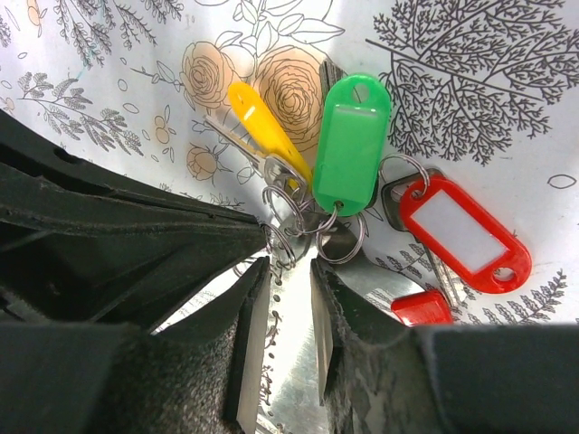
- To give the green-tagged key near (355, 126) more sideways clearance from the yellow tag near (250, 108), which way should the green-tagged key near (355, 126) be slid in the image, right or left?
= right
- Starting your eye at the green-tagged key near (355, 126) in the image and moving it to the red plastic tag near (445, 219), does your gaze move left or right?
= right
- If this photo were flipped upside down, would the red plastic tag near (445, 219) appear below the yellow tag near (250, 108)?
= no
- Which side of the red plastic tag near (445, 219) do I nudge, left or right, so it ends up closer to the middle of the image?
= right
